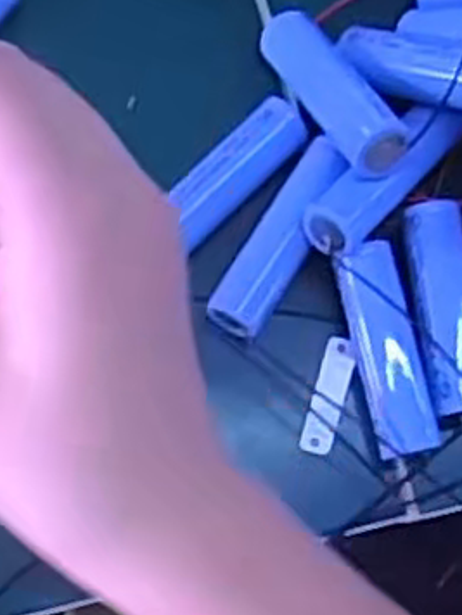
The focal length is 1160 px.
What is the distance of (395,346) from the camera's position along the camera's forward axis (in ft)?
1.183

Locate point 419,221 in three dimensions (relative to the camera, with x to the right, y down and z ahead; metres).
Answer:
(0.057, -0.025, 0.367)

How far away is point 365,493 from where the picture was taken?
0.357 meters

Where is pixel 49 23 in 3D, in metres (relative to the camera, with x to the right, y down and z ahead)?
(-0.061, -0.093, 0.396)

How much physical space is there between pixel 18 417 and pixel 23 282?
0.090ft

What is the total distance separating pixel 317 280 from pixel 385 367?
1.40 inches

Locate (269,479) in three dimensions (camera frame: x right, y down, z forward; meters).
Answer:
(0.012, 0.053, 0.359)

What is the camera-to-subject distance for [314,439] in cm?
36.2

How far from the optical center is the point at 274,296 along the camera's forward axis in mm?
362

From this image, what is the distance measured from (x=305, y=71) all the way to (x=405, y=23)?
0.036 m

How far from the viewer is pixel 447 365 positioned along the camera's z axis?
1.181ft

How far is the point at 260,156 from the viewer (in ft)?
1.220

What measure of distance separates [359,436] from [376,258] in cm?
5.4

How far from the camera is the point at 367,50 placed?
378mm

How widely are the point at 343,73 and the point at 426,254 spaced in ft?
0.201

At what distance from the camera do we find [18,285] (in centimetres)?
23.0

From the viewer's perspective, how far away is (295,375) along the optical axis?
36.7 cm

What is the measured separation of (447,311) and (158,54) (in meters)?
0.126
